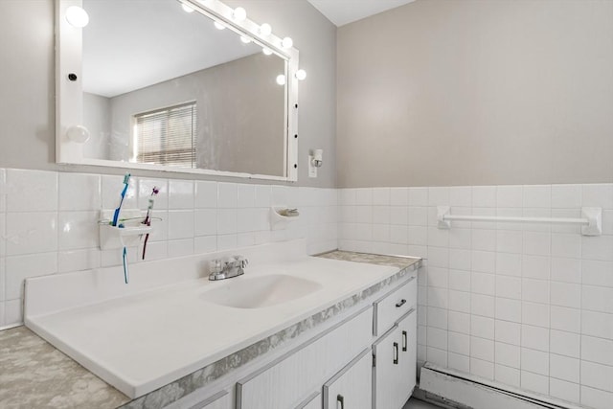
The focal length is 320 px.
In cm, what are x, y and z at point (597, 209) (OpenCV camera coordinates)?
(132, 2, 147)

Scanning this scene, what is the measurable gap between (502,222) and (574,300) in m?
0.46

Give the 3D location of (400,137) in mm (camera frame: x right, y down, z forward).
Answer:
(589, -419, 2029)

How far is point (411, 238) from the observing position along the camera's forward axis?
1983 mm

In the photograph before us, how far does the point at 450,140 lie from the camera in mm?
1862

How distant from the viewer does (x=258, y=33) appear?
1614 mm

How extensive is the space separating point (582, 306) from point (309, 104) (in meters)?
1.75

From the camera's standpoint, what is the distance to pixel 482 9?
1.78 meters

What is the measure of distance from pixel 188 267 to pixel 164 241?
0.14 m

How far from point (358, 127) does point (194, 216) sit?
4.33 feet

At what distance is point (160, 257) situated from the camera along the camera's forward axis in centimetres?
120

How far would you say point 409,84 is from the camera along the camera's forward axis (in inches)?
78.8

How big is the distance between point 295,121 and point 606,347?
1.86 m

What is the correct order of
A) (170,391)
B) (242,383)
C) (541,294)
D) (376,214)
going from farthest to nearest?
(376,214)
(541,294)
(242,383)
(170,391)

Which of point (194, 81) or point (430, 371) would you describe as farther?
point (430, 371)

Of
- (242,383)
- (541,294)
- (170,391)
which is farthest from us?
(541,294)

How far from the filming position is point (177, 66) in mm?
1304

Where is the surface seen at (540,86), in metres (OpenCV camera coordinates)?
(1.16, -0.59, 1.62)

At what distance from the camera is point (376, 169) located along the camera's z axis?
6.95 feet

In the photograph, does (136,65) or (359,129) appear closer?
(136,65)

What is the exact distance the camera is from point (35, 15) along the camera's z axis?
918 mm

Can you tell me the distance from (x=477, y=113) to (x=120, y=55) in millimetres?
1708

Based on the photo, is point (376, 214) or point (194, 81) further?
point (376, 214)
